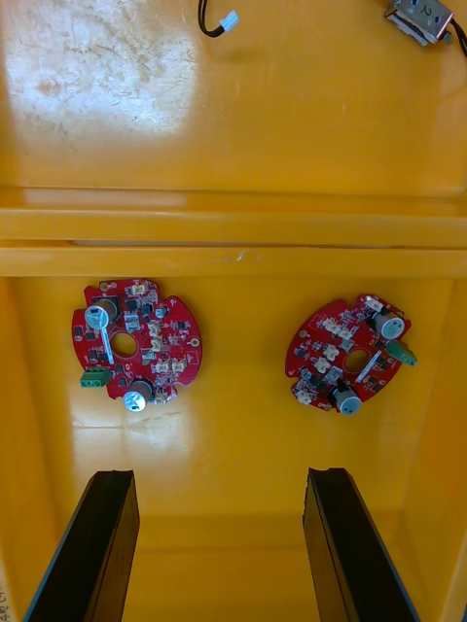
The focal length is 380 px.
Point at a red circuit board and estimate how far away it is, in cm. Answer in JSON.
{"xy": [311, 344], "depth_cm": 25.9}
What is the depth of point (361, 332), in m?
0.262
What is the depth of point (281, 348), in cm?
27.3
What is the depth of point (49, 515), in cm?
31.2
